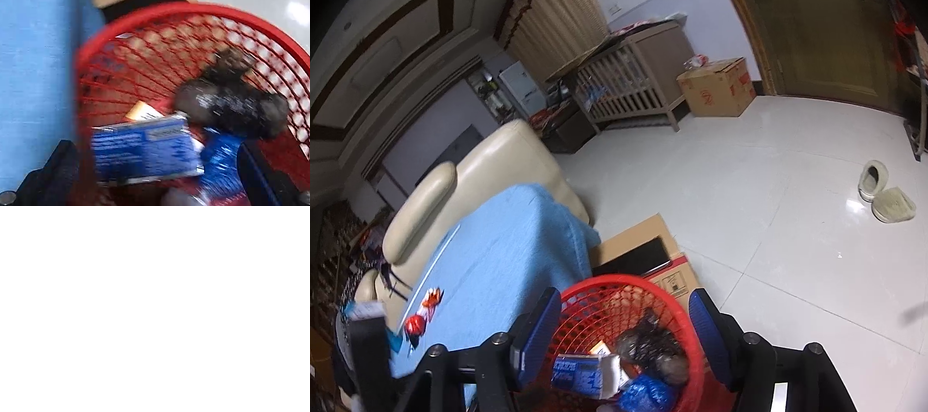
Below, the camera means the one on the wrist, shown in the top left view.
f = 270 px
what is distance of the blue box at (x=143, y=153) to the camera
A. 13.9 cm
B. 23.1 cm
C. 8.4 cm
B
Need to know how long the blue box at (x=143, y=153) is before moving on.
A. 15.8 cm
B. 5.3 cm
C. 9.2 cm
C
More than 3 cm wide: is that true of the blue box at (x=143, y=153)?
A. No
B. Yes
B
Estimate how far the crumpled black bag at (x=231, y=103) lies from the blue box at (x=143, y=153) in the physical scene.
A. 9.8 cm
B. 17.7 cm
A
